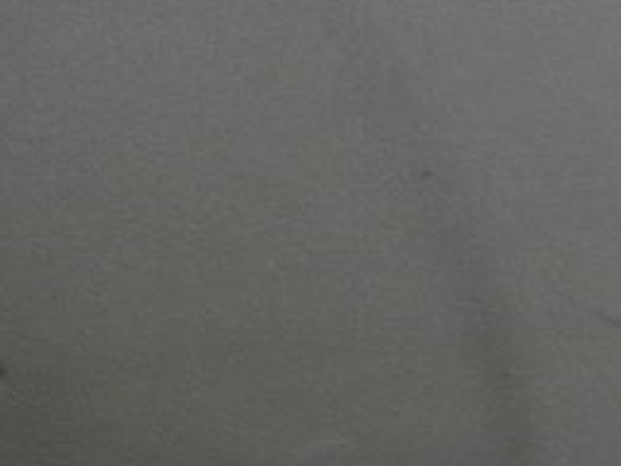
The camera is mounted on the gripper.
quick q: the spot at pixel (235,370) under 0.1 m from the cam?
=> no
What depth does the camera see the spot at pixel (66,206) at?
=> 0.178 m
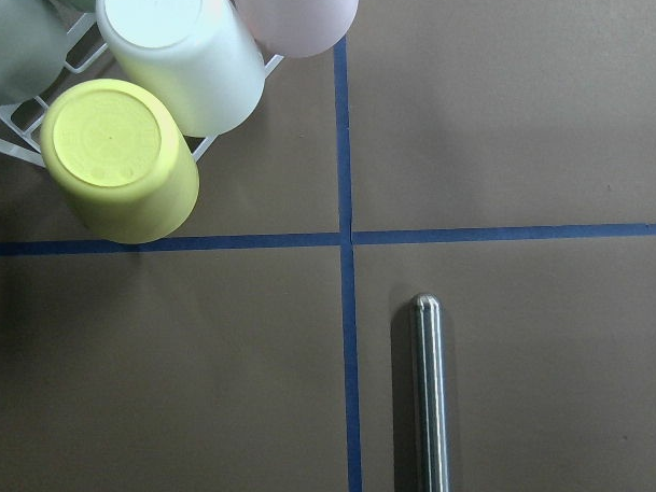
quick q: the spot at pixel (44,15) under 0.2 m from the cam?
=> no
What depth does the camera see the spot at pixel (627,10) at?
=> 0.392 m
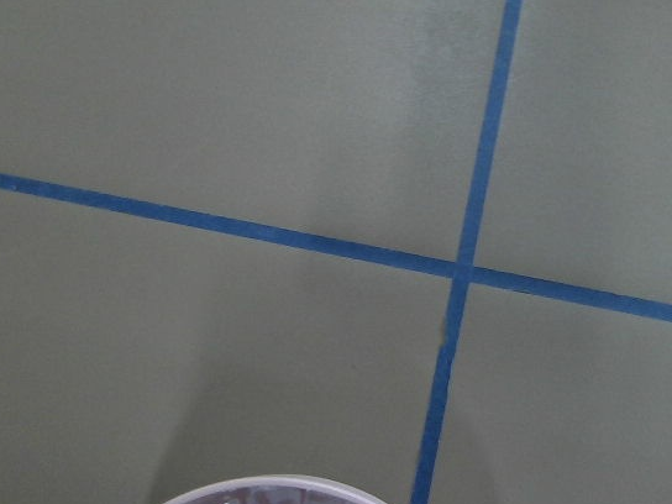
quick q: the spot at pixel (40,337) under 0.9 m from the cam?
=> yes
What depth does the camera see the spot at pixel (94,410) at?
=> 0.353 m
